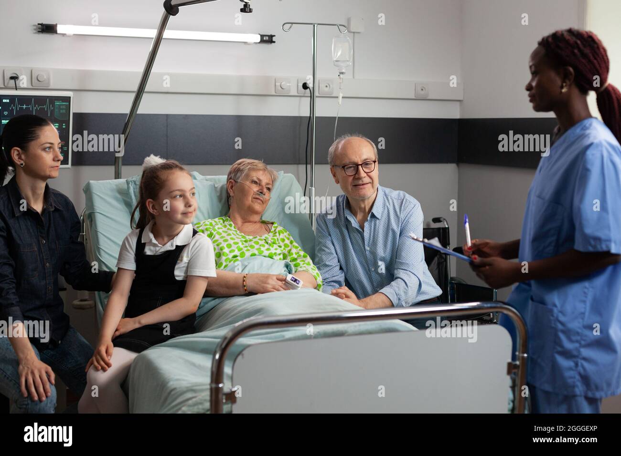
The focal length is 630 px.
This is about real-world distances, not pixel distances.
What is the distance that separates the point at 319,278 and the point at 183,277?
0.61 meters

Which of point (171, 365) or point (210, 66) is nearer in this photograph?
point (171, 365)

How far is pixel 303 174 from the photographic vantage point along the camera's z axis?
4.10m

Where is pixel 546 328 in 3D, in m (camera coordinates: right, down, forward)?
(0.59, 0.25, 1.59)

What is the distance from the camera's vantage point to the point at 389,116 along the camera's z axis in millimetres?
4238

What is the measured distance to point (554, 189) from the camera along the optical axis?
1.55 m

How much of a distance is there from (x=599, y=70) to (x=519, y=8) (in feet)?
8.05

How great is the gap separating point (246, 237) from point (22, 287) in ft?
2.97

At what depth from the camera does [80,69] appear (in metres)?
3.57

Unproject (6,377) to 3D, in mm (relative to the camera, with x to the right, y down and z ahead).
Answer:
(-977, 481, 2033)

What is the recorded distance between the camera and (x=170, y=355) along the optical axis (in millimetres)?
1898

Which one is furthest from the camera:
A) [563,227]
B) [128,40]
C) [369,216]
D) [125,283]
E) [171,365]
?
[128,40]

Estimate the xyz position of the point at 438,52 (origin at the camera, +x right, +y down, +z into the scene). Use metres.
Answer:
(0.88, -1.20, 4.32)

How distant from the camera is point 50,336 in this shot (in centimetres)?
226

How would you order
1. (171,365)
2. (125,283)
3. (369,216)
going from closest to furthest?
(171,365) < (125,283) < (369,216)

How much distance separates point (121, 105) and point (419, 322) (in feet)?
7.29

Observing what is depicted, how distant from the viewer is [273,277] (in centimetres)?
246

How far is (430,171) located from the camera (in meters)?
4.40

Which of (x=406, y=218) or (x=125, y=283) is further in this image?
(x=406, y=218)

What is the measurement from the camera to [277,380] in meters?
1.51

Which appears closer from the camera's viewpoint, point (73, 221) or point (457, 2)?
point (73, 221)

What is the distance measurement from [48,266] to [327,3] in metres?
2.57
